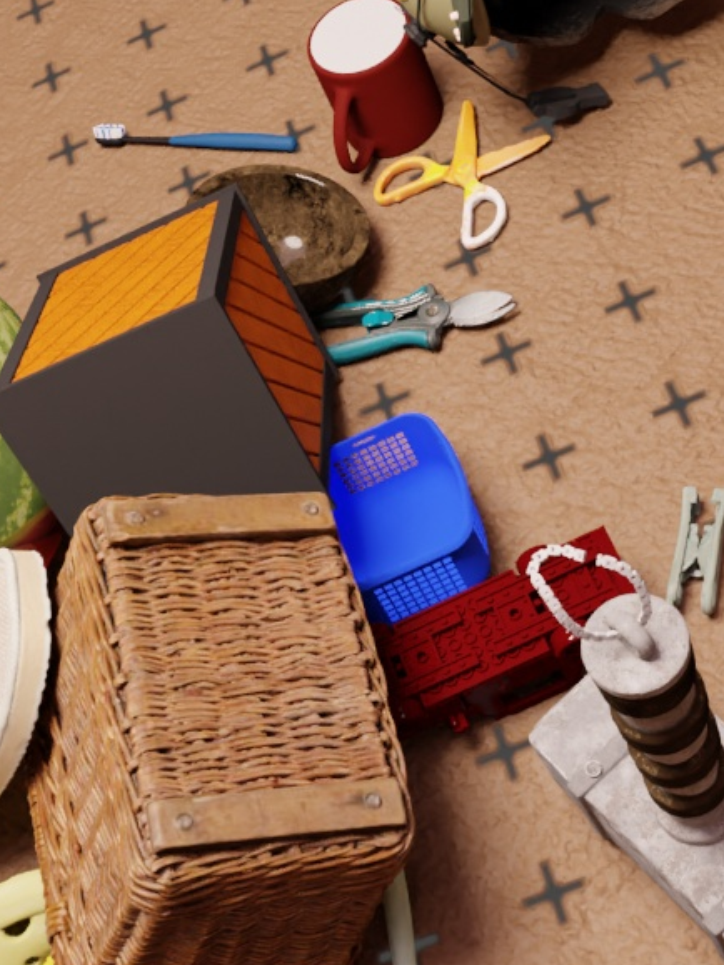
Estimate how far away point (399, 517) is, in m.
0.859
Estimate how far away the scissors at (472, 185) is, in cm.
103.3
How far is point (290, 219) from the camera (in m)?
0.984
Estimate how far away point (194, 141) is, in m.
1.114
